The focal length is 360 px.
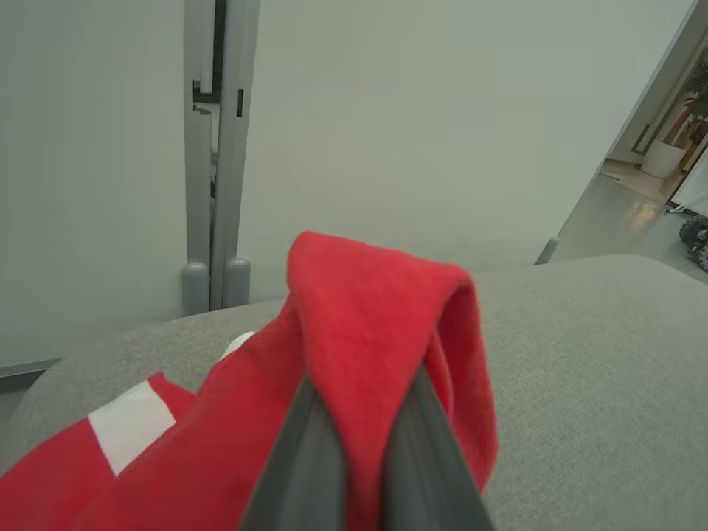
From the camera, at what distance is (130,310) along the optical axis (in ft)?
1.85

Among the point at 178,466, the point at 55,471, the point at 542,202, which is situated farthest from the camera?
the point at 542,202

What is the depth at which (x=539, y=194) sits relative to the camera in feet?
3.00

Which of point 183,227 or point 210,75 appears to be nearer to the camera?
point 210,75

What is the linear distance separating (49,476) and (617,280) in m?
0.70

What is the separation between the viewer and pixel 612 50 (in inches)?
28.59

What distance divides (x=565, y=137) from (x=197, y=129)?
0.79 meters

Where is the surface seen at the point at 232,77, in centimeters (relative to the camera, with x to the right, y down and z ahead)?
(-15.1, -23.6, 44.5)

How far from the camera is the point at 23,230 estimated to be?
0.43m

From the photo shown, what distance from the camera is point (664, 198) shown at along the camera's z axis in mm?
3296

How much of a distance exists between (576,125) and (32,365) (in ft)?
3.77

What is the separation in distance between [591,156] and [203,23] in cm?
94.7

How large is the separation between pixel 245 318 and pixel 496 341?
250 mm

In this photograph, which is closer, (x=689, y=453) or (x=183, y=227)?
(x=689, y=453)

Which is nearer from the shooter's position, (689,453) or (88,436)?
(88,436)

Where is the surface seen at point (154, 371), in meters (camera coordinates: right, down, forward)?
(-0.149, 0.079, 0.267)

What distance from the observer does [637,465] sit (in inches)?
10.92

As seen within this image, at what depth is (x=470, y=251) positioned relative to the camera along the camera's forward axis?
0.92m

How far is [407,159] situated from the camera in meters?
0.65

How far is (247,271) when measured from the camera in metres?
0.61

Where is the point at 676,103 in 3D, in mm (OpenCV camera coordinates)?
(3164, -1589, 3400)

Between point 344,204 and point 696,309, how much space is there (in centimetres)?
58.5

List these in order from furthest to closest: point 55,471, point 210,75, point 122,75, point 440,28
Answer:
point 440,28, point 210,75, point 122,75, point 55,471
